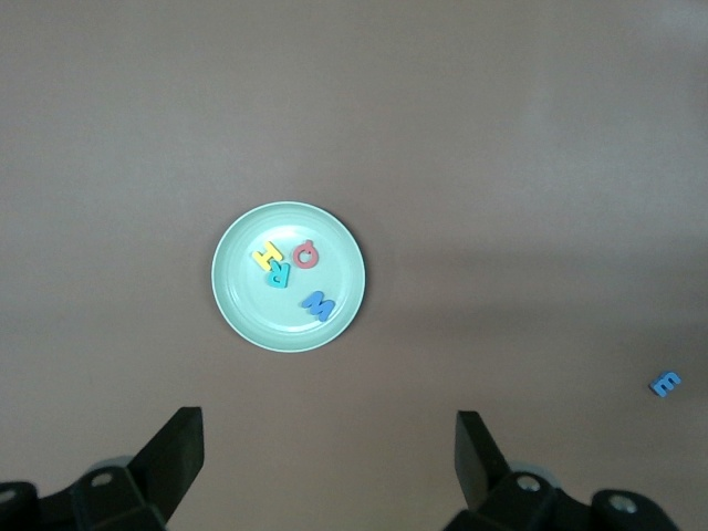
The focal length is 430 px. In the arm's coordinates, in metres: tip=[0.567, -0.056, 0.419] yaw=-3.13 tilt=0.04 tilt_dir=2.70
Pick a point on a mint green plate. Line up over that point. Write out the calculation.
Mint green plate: pixel (263, 312)
Going straight down, the gripper lands at: (339, 283)
Error right in the picture ≈ -0.104 m
Error up in the picture ≈ -0.037 m
Picture right, in the arm's axes = (cos(yaw), sin(yaw)) = (cos(-3.13), sin(-3.13)) = (-1.000, -0.012)
Picture up, in the arm's axes = (-sin(yaw), cos(yaw)) = (0.012, -1.000)
Move = error right · picture right + error up · picture up = -0.104 · (-1.000, -0.012) + (-0.037) · (0.012, -1.000) = (0.104, 0.038) m
Goal = tip + move = (0.567, -0.056) + (0.104, 0.038) = (0.671, -0.018) m
Length of the move = √(0.104² + 0.038²) = 0.111 m
Lined up before moving (within 0.02 m)? 0.111 ≥ 0.02, so no
